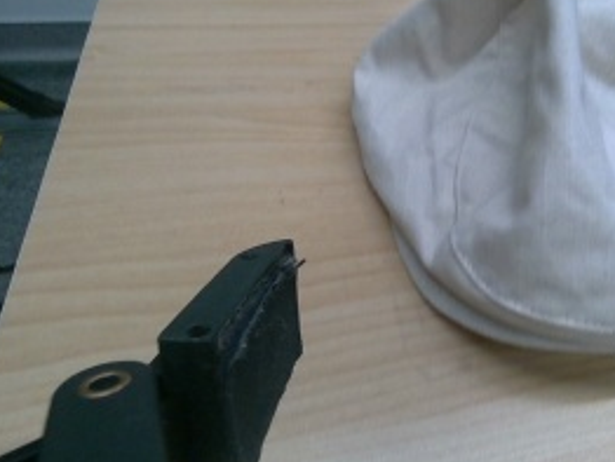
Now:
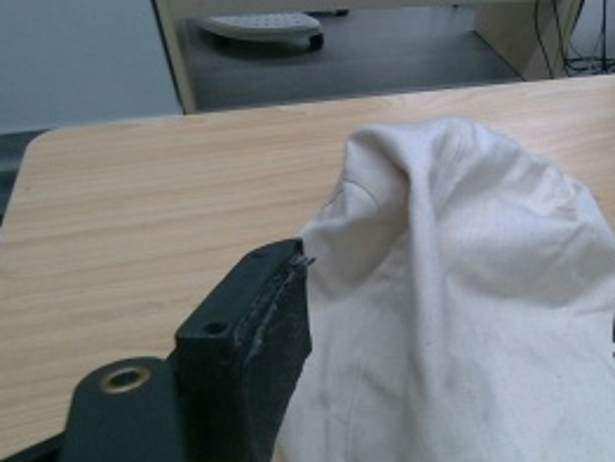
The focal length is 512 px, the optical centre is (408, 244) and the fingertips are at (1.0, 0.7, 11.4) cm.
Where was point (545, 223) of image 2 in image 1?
out of view
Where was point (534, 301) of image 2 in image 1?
out of view
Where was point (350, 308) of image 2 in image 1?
[452, 87]
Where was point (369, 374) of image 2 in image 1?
[479, 127]
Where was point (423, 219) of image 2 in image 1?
out of view
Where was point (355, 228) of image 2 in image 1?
out of view
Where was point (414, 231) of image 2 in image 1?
out of view
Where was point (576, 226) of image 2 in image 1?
out of view
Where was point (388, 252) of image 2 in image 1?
[497, 29]
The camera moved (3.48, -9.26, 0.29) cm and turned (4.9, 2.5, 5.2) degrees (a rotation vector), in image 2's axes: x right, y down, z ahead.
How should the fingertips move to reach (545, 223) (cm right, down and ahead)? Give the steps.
In image 1: out of view, so can't triangulate
Depth ≈ 25.4 cm
Right of the camera = (x - centre x) · depth / focal length = (545 - 408) · 25.4 / 512 = 6.8 cm
Down from the camera = (y - centre y) · depth / focal length = (223 - 244) · 25.4 / 512 = -1.0 cm
Offset = (right, down, depth) - fingertips = (6.8, -1.0, 25.4) - (1.0, 0.7, 11.4) = (5.8, -1.7, 14.0) cm
Between the fingers? no
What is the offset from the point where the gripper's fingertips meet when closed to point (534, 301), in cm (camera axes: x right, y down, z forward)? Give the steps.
In image 1: out of view, so can't triangulate
Depth ≈ 26.6 cm
Right of the camera = (x - centre x) · depth / focal length = (534 - 408) · 26.6 / 512 = 6.5 cm
Down from the camera = (y - centre y) · depth / focal length = (301 - 244) · 26.6 / 512 = 3.0 cm
Offset = (right, down, depth) - fingertips = (6.5, 3.0, 26.6) - (1.0, 0.7, 11.4) = (5.5, 2.3, 15.2) cm
Between the fingers? no
